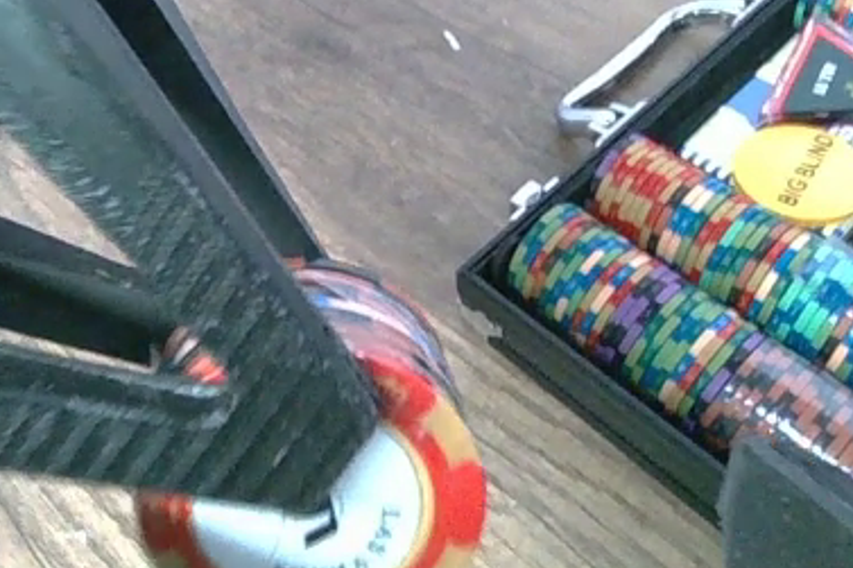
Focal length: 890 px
1. Relative to the gripper, how far over to the left or right is the yellow big blind button? Reply in plain English.
Just about 166 millimetres to the right.
2. Tell me whether the jaws would still fall short of the yellow big blind button once pushed 300 millimetres along their axis. Return a boolean.
false
